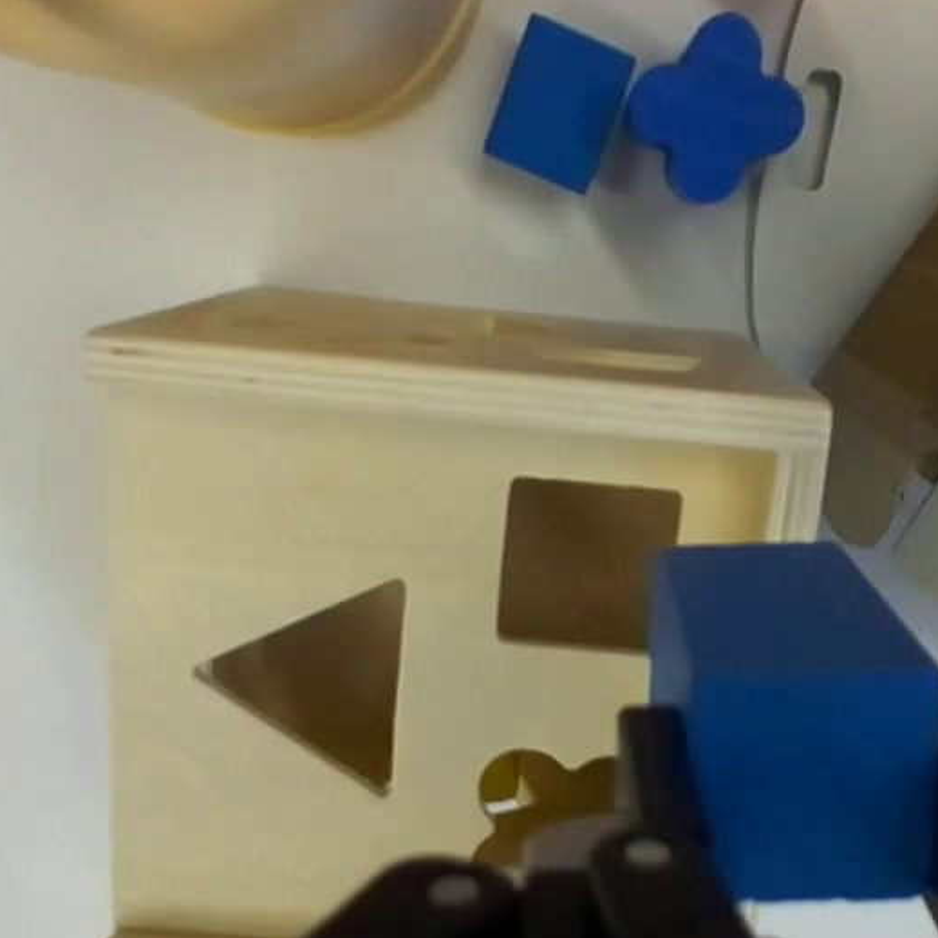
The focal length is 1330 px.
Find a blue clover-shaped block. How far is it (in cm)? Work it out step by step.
Pixel: (714, 114)
Opposite edges: (677, 63), (756, 162)
Span in pixels = sqrt((756 - 677)^2 + (162 - 63)^2) = 127 px
True span ≈ 3.0 cm
Depth = focal length * true span / span in pixels = 1330 * 3.0 / 127 = 31.4 cm
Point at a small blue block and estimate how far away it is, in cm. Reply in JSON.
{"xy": [553, 114], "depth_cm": 34.5}
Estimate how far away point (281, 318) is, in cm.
29.9
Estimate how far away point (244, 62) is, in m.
0.212
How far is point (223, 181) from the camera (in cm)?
36.4
